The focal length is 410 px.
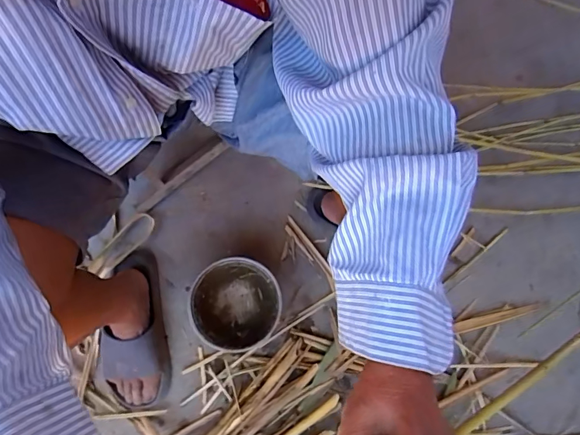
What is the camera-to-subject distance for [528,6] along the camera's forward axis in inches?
40.05

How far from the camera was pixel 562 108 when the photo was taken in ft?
3.187

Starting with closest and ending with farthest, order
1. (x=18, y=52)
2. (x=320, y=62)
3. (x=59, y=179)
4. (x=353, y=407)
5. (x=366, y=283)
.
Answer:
(x=18, y=52), (x=353, y=407), (x=366, y=283), (x=320, y=62), (x=59, y=179)

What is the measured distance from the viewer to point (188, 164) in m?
0.837

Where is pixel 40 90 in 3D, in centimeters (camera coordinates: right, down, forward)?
(-16.4, -8.3, 27.2)

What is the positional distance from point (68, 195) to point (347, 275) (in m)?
0.301

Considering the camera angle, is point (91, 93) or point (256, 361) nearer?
point (91, 93)

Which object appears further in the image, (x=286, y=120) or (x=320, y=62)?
(x=286, y=120)

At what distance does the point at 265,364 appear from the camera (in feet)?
2.460

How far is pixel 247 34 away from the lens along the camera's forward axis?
315mm

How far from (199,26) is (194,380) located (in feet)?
2.132

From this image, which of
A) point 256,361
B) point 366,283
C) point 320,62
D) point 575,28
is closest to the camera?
point 366,283

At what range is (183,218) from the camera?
0.822 metres

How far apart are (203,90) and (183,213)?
1.358 ft

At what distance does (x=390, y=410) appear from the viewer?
270mm

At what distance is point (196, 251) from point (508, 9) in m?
0.975

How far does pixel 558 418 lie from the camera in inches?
31.07

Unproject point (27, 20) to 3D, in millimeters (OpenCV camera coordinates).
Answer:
(-149, -112, 235)

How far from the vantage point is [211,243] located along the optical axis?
815mm

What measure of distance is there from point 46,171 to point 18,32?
0.681ft

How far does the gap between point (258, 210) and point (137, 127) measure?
50.2cm

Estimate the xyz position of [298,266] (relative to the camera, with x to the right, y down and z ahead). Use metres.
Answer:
(0.017, 0.099, 0.826)

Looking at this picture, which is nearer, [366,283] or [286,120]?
[366,283]
